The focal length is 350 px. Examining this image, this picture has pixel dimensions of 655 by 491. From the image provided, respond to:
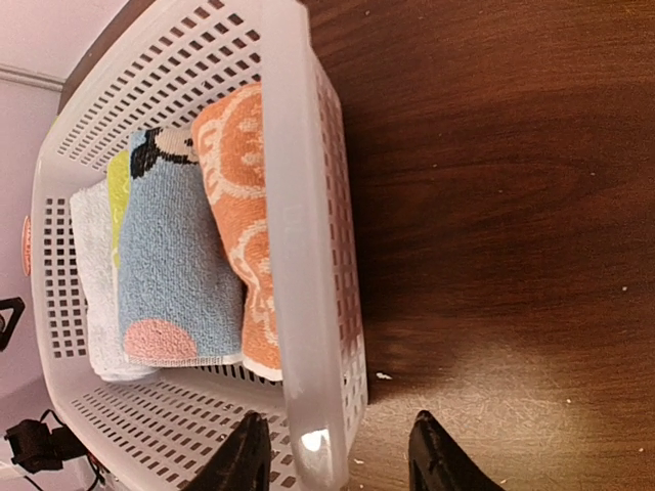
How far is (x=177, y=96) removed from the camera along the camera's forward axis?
200 millimetres

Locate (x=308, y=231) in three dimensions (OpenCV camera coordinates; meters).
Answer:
(-0.006, -0.003, 0.084)

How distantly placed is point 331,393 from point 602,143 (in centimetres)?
15.8

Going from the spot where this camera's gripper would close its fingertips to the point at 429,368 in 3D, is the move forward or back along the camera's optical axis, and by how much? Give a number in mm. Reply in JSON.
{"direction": "forward", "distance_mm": 77}

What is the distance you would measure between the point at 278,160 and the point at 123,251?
5.22 inches

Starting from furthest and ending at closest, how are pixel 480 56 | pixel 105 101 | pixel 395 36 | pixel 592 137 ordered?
1. pixel 105 101
2. pixel 395 36
3. pixel 480 56
4. pixel 592 137

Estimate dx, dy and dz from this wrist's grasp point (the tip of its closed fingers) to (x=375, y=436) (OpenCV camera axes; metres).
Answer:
(0.024, 0.060, 0.092)

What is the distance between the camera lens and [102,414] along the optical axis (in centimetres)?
21.7

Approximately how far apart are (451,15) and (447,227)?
12.3 cm

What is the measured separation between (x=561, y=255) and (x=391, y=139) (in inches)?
4.18

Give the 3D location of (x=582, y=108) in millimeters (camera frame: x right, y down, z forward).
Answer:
(120, -65, 128)

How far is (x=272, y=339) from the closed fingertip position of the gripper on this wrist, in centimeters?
5.1

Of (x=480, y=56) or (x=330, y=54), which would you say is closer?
(x=480, y=56)

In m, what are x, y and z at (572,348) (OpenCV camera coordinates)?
(0.113, 0.049, 0.131)

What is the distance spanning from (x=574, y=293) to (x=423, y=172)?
97mm

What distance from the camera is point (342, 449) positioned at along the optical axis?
8.4 centimetres

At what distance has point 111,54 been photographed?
6.37 inches

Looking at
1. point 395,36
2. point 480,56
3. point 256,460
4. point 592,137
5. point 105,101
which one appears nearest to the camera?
point 256,460

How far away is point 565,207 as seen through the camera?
5.32 inches

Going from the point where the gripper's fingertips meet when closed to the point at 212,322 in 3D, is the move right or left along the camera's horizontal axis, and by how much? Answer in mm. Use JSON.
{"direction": "left", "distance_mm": 64}

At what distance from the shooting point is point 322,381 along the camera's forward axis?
0.272 feet

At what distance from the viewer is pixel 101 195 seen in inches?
10.20

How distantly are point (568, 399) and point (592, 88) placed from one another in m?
0.152

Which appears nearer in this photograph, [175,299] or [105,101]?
[175,299]

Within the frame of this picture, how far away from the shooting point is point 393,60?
0.181 meters

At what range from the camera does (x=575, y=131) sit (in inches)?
5.15

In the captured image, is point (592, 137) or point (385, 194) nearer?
point (592, 137)
